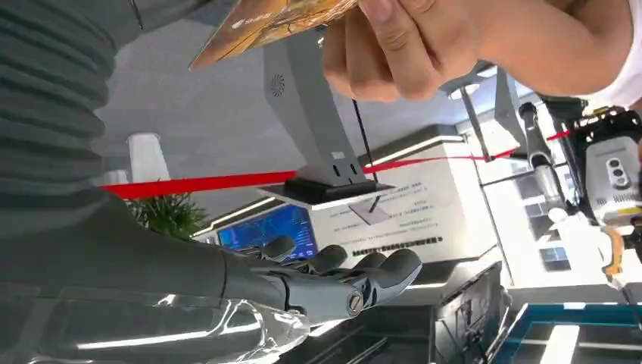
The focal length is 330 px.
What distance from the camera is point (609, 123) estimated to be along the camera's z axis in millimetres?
1548

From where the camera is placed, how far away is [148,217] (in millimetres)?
2795

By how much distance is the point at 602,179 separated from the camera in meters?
1.454

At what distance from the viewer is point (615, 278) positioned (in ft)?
4.748

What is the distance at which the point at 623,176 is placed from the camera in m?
1.406

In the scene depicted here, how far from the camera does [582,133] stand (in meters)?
1.682

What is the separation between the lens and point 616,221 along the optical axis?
58.03 inches
